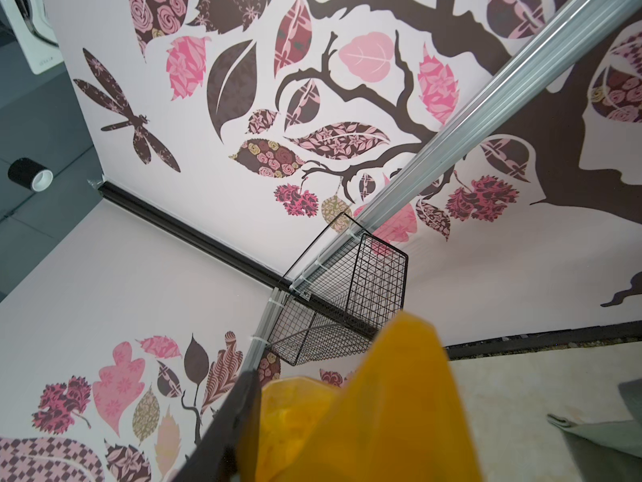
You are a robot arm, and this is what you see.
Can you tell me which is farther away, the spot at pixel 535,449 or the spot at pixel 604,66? The spot at pixel 535,449.
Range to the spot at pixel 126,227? 63.1 cm.
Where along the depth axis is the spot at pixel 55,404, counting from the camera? 47.4 cm.
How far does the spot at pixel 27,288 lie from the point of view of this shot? 51.0 cm.
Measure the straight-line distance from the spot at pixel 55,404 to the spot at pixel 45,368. 6.3 cm.
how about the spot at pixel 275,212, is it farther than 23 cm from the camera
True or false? True.
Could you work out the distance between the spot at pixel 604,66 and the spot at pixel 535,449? 51.7 cm.
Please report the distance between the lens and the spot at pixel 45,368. 48.4 cm.
